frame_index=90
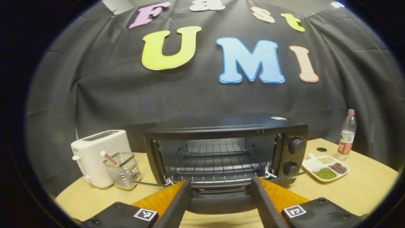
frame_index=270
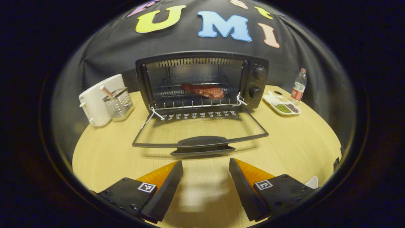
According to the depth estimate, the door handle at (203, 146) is 16.6 centimetres from the camera.
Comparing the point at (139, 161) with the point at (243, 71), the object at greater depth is the point at (243, 71).
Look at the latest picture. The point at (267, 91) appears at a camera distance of 49.5 centimetres.
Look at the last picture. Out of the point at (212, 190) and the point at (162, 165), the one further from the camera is the point at (162, 165).
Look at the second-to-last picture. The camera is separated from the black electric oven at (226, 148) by 50.7 centimetres.
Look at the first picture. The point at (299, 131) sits 22.1 centimetres from the camera.
